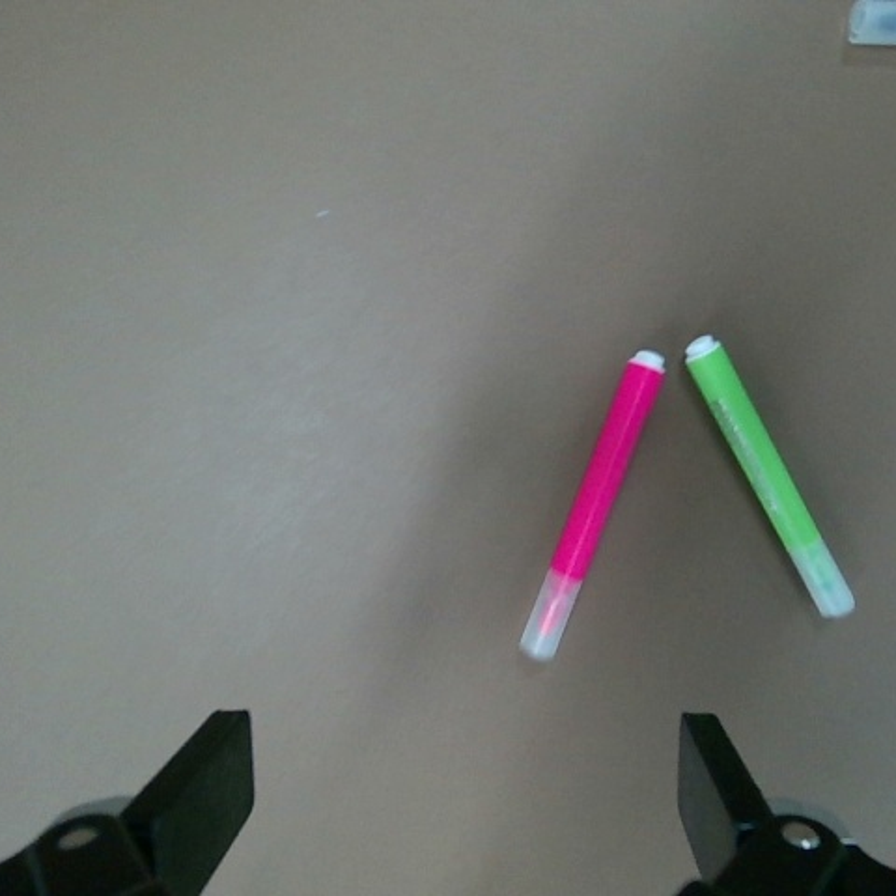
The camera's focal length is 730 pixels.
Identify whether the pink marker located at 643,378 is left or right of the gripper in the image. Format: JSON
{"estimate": "right"}
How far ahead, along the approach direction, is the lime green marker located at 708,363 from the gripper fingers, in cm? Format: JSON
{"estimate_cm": 13.7}
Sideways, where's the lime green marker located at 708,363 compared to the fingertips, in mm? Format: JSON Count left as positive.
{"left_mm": -89}
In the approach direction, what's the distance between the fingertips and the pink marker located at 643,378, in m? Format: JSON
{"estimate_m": 0.131}
